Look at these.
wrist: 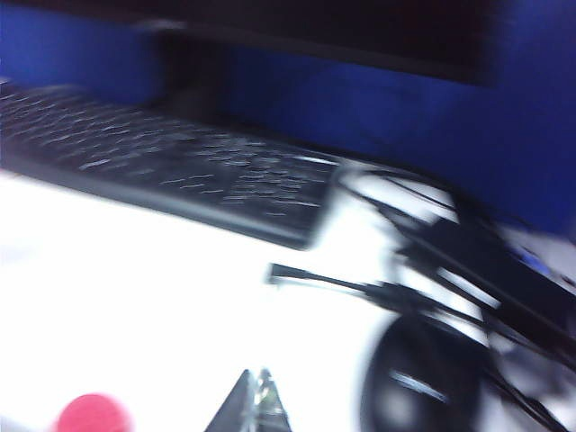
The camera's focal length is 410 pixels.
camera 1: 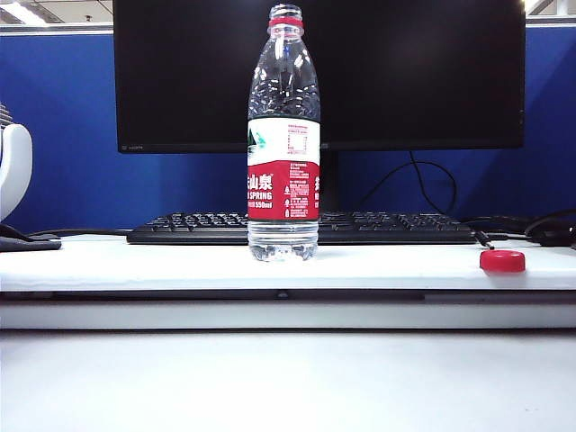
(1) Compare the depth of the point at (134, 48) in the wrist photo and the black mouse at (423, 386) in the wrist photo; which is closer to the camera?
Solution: The black mouse at (423, 386) in the wrist photo.
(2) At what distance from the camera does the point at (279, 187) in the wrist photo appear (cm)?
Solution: 38.3 cm.
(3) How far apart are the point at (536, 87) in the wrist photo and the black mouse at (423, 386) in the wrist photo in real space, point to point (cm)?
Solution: 44.1 cm.
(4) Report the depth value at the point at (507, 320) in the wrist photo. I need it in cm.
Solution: 29.9 cm.
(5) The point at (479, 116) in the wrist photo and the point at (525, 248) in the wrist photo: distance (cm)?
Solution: 17.7 cm.
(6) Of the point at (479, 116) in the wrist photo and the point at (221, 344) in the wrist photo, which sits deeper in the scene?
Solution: The point at (479, 116) in the wrist photo.
